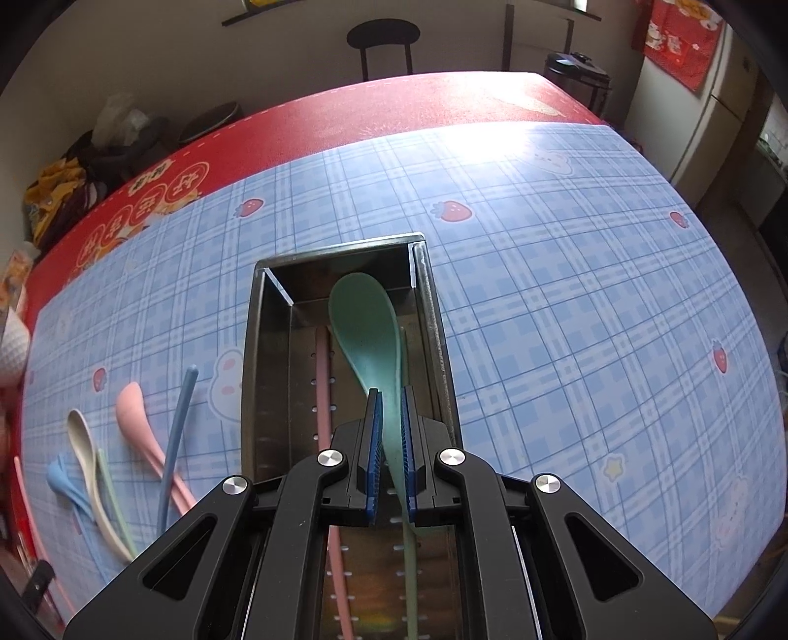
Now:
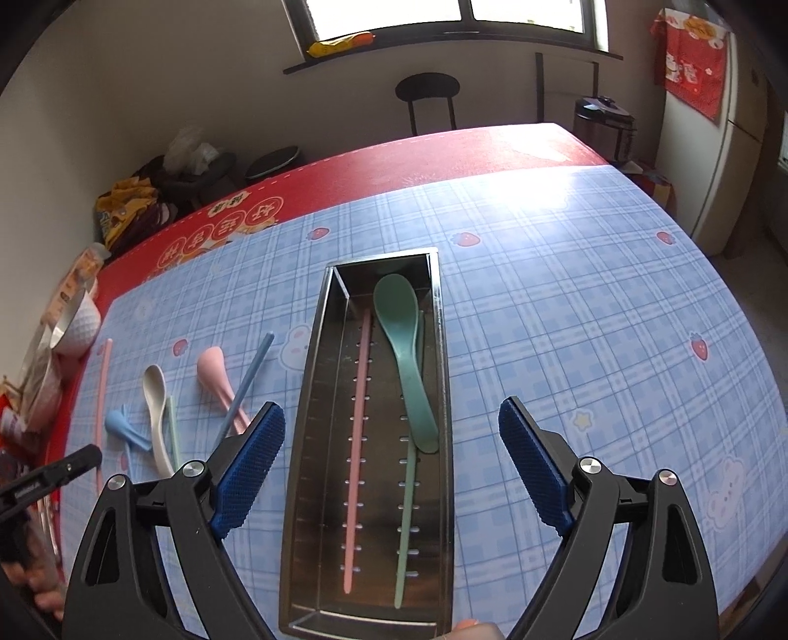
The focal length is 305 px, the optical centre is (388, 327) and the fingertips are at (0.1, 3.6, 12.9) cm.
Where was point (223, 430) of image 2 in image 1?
[162, 503]
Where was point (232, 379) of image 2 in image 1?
[158, 431]
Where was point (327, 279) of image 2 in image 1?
[259, 285]
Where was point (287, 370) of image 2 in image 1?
[221, 421]
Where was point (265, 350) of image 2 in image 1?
[190, 390]
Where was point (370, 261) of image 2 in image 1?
[320, 256]
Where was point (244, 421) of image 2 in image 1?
[183, 495]
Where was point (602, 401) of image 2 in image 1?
[634, 440]
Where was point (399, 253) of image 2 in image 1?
[360, 239]
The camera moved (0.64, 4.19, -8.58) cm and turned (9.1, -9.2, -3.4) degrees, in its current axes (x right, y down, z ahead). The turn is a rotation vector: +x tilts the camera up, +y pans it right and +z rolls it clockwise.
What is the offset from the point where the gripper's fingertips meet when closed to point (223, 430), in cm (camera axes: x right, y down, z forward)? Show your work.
Match in image 1: (162, 503)
Lens distortion: too large to triangulate
Depth ≈ 21.6 cm
Right of the camera ≈ -13.8 cm
Down from the camera ≈ 8.7 cm
Offset = (right, down, depth) - fingertips = (-13.8, 8.7, 21.6) - (0.1, 3.6, 12.9) = (-13.9, 5.1, 8.7) cm
Would the fingertips close on that exact spot? no
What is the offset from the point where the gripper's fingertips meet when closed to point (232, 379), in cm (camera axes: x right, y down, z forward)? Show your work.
Match in image 1: (158, 431)
Lens distortion: too large to triangulate
Depth ≈ 26.1 cm
Right of the camera ≈ -15.0 cm
Down from the camera ≈ 5.0 cm
Offset = (right, down, depth) - fingertips = (-15.0, 5.0, 26.1) - (0.1, 3.6, 12.9) = (-15.1, 1.4, 13.2) cm
Would the fingertips close on that exact spot? no
